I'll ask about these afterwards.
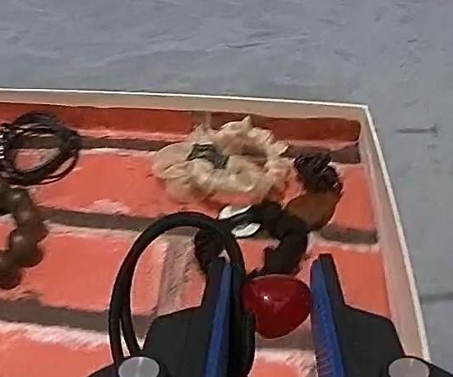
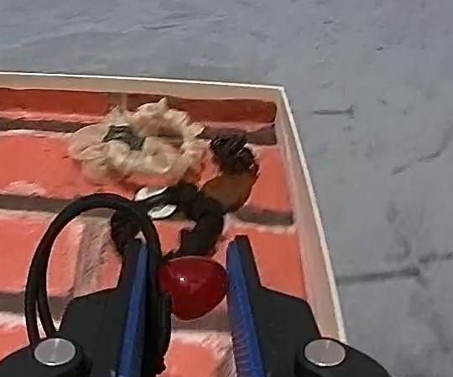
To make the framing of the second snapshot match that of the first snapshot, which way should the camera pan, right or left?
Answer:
left
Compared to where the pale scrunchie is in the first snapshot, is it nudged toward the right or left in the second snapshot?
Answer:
left
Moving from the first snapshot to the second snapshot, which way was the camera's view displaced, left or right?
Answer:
right
